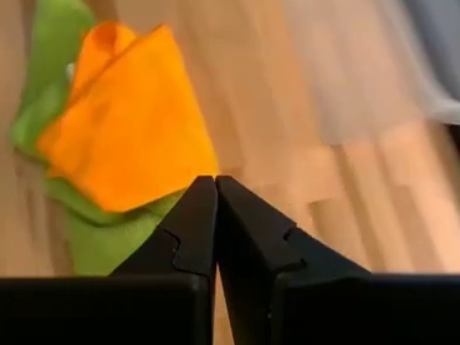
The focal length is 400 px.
**Question:** If I push the small green microfiber towel at (107, 234) from its right side, will it move toward the centre or away from the centre of the photo?
**Answer:** Away from the centre.

**Question:** If this photo were mirrored side-to-side, on which side of centre would the small green microfiber towel at (107, 234) be: left or right?
**Answer:** Right.

